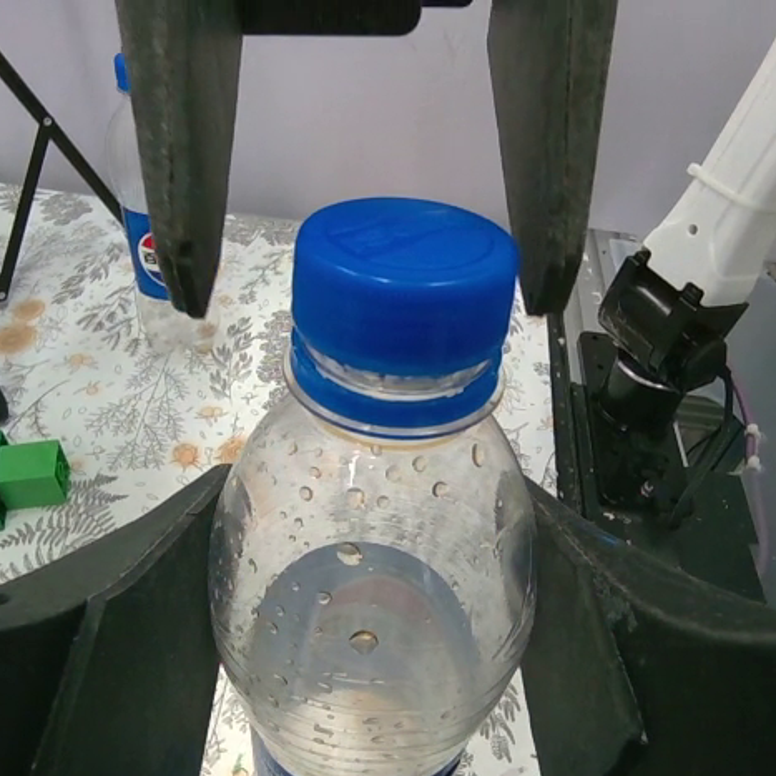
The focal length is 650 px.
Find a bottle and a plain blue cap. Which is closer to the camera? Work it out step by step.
Bottle: pixel (374, 569), depth ≈ 9.5 cm
Plain blue cap: pixel (402, 281), depth ≈ 7.5 cm
Comparison: 7.5 < 9.5
Closer to the camera: plain blue cap
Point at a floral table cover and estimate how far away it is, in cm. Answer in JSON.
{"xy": [142, 419], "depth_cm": 50.9}
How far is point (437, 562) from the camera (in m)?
0.097
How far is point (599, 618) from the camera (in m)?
0.083
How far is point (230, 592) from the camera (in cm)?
10.7
